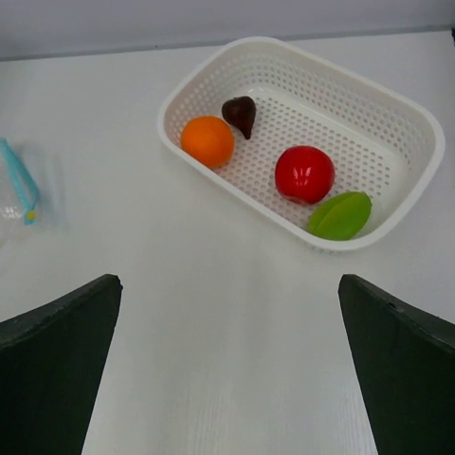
- Does the red toy apple at (304, 174) have a width larger than 4 cm?
- yes
- Find the real distance, not the image one, between the red toy apple at (304, 174) and the white perforated basket at (384, 142). Roughly is fine.
- 16 cm
- Give me the depth of the red toy apple at (304, 174). Roughly is fine.
- 47 cm
- How far back from the lens is the white perforated basket at (384, 142)? Roughly is fine.
- 54 cm
